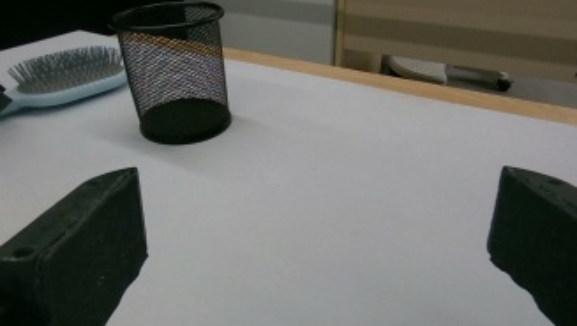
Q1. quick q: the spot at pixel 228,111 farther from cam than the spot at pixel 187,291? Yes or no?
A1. yes

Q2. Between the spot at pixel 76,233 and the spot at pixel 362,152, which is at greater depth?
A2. the spot at pixel 362,152

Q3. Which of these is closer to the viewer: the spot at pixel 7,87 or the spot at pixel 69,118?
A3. the spot at pixel 69,118

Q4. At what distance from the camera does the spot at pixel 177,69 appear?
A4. 287mm

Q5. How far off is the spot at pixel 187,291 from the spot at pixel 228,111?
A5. 188mm

